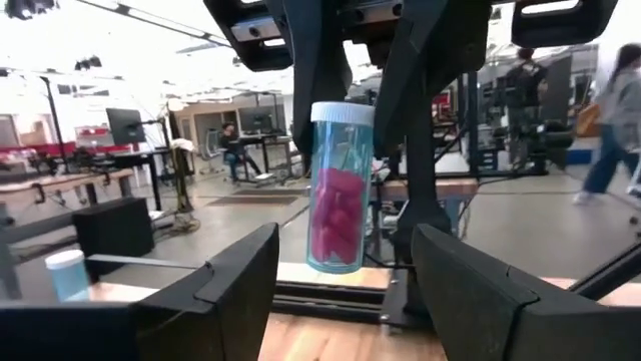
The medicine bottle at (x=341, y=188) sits 0.018 metres from the gripper's fingertips.
